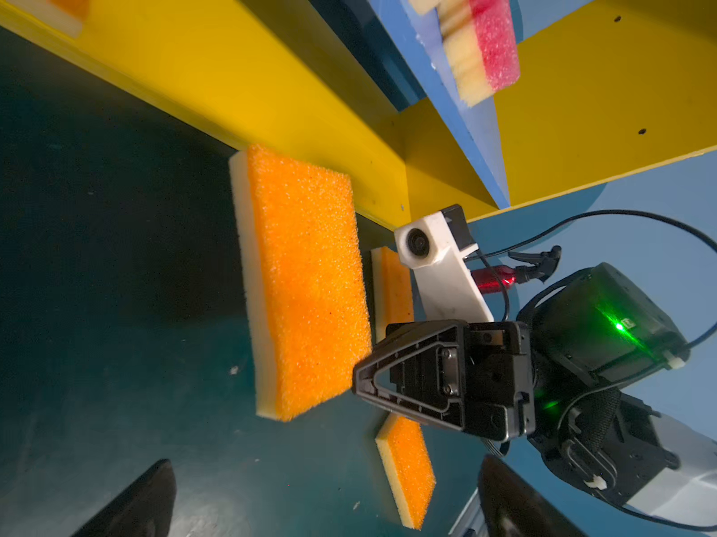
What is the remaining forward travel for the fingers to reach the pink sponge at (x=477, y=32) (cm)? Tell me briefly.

18.9 cm or so.

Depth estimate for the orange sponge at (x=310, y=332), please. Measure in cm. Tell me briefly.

It's 14.9 cm away.

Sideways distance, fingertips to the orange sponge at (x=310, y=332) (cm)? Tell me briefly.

Around 0.6 cm to the left.

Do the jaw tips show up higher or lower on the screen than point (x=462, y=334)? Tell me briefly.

The jaw tips are lower in the photo.

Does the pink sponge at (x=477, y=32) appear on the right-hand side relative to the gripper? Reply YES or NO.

YES

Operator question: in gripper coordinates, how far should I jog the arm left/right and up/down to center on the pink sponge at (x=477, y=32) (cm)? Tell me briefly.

You'd move 10.4 cm to the right and 14.3 cm up.

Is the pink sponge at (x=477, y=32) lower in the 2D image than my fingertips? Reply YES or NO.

NO.

